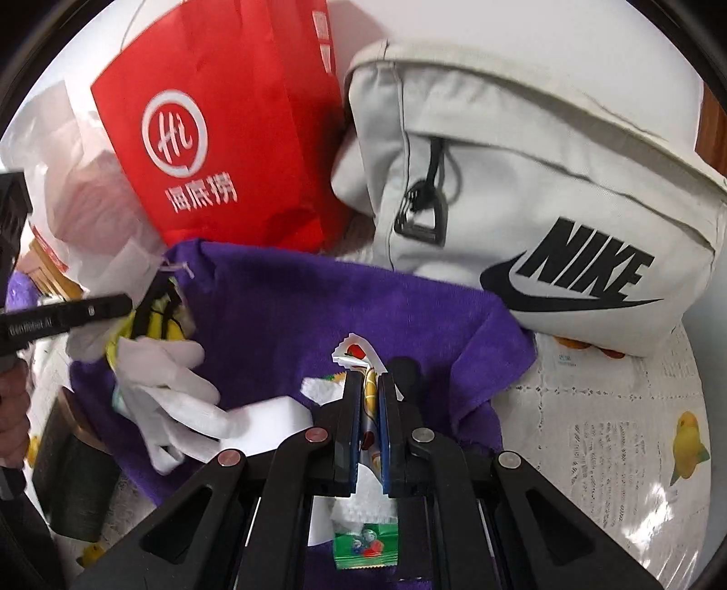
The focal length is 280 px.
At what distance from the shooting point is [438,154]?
138mm

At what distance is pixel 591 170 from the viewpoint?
0.104 metres

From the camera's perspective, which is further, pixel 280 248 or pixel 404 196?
pixel 280 248

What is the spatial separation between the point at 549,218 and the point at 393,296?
4.50 inches

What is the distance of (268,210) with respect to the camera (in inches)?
8.56

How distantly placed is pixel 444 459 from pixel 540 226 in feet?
0.419

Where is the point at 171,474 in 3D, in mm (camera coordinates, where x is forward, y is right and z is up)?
(131, -136, -115)

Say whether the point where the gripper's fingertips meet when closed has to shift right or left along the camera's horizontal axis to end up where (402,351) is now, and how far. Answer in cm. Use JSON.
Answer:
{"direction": "right", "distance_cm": 2.1}

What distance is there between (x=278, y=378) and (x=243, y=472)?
0.425 feet

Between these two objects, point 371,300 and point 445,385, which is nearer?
point 445,385

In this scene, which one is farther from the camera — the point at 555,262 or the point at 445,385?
the point at 445,385

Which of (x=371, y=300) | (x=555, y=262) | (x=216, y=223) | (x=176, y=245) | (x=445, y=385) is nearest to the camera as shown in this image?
(x=555, y=262)

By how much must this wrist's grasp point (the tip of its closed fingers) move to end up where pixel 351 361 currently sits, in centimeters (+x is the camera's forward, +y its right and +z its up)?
(0.7, -1.0, 1.1)

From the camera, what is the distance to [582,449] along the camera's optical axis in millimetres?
128

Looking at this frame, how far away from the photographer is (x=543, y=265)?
138mm

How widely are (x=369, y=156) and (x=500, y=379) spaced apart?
162 millimetres

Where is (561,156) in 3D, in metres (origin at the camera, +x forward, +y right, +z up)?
(0.107, 0.103, 0.081)

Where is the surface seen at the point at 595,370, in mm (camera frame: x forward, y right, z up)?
(163, 177, -48)

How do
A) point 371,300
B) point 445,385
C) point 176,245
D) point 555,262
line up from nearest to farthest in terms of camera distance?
point 555,262 < point 445,385 < point 371,300 < point 176,245

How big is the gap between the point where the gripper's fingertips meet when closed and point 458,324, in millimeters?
75

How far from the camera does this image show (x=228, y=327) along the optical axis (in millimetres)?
220

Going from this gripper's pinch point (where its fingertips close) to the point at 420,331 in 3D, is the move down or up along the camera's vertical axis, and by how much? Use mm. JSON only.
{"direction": "up", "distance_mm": 21}

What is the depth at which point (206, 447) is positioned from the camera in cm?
13.6

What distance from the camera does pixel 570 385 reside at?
0.159 m

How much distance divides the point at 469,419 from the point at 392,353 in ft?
0.235

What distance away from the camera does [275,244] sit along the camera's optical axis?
9.65 inches

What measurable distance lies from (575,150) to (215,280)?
31.4cm
